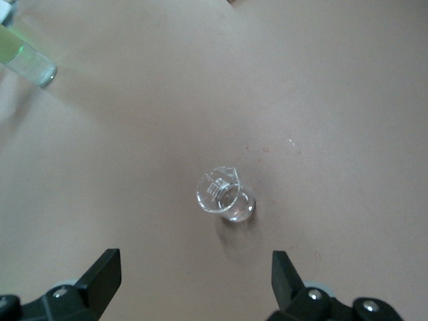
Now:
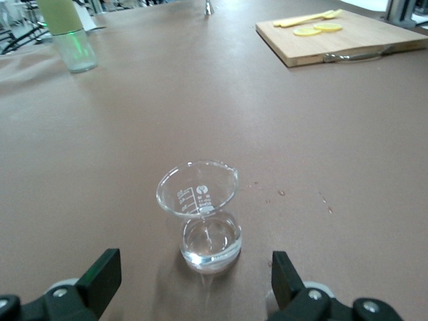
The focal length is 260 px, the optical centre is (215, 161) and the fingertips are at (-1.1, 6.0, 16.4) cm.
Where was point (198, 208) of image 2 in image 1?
[220, 188]
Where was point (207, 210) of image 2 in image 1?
[225, 186]
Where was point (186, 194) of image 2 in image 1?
[211, 187]
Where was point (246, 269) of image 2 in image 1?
[262, 209]
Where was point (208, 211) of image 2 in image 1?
[227, 186]
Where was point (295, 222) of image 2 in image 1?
[281, 169]
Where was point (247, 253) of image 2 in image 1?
[259, 200]
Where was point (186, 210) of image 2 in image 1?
[214, 193]
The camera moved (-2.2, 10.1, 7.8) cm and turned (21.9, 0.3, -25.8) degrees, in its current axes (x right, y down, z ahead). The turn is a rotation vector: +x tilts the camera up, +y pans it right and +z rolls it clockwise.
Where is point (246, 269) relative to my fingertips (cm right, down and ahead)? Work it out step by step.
Same point in image 1: (262, 209)
Lens distortion: small
Corrected for the turn = (262, 209) rotated by (-21.9, -0.3, 25.8) degrees = (214, 342)
Parallax in y = 342 − 269 = 73 px
Pixels from centre = 342 − 161 = 181 px
Depth = (focal length × move down − pixels from centre × move ahead) ÷ parallax = (260 × 10.1 − 181 × 7.8) ÷ 73 = (2626 − 1411.8) ÷ 73 = 1214.2 ÷ 73 = 16.6 cm
Right of the camera = (x − centre x) × depth ÷ focal length = (246 − 215) × 16.6 ÷ 260 = 2.0 cm
Down from the camera = (y − centre y) × depth ÷ focal length = (269 − 161) × 16.6 ÷ 260 = 6.9 cm
From the fingertips = (right, down, depth) − fingertips = (2.0, 6.9, 16.6) − (-1.1, 6.0, 16.4) = (3.1, 0.9, 0.2) cm
Between the fingers? maybe
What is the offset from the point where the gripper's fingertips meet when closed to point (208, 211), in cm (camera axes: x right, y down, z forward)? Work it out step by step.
Same point in image 1: (227, 186)
Lens distortion: small
Corrected for the turn = (227, 186) rotated by (-21.9, -0.3, 25.8) degrees = (189, 295)
Parallax in y = 295 − 211 = 84 px
Pixels from centre = 295 − 161 = 134 px
Depth = (focal length × move down − pixels from centre × move ahead) ÷ parallax = (260 × 10.1 − 134 × 7.8) ÷ 84 = (2626 − 1045.2) ÷ 84 = 1580.8 ÷ 84 = 18.8 cm
Right of the camera = (x − centre x) × depth ÷ focal length = (208 − 215) × 18.8 ÷ 260 = -0.5 cm
Down from the camera = (y − centre y) × depth ÷ focal length = (211 − 161) × 18.8 ÷ 260 = 3.6 cm
From the fingertips = (right, down, depth) − fingertips = (-0.5, 3.6, 18.8) − (-1.1, 6.0, 16.4) = (0.6, -2.4, 2.4) cm
Between the fingers? no
